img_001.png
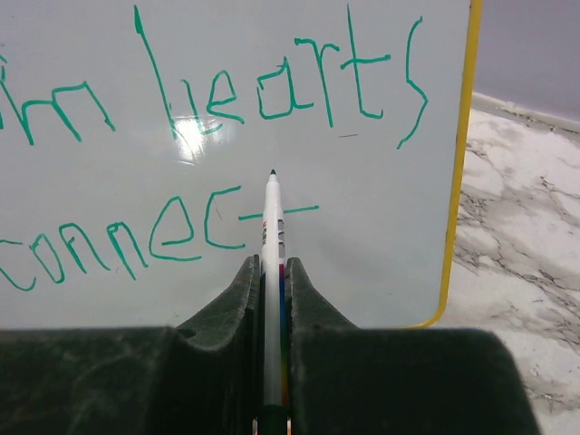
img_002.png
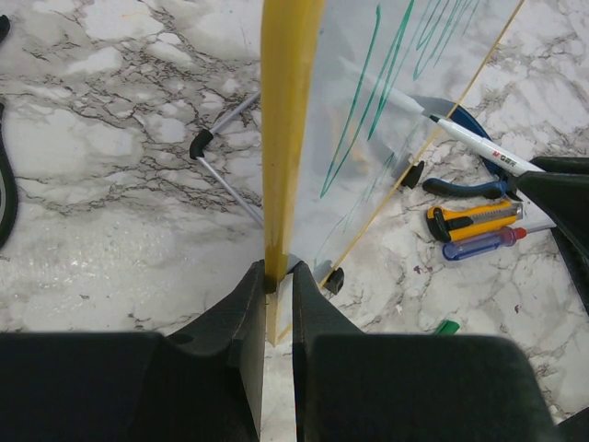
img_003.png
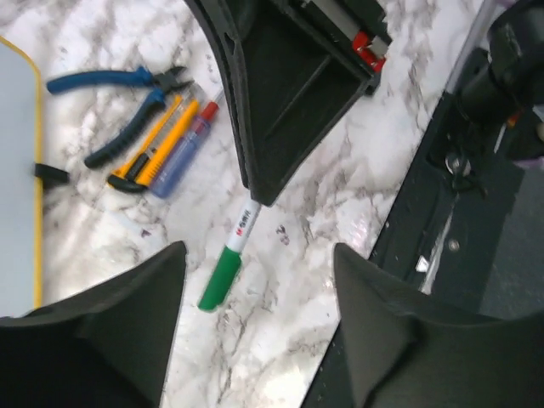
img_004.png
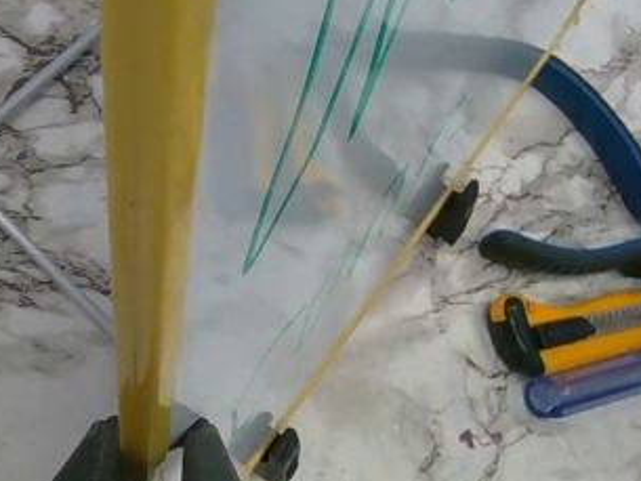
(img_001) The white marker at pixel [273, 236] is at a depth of 15.3 cm.
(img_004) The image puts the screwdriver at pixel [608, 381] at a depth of 40.8 cm.
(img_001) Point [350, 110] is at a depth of 19.9 cm.
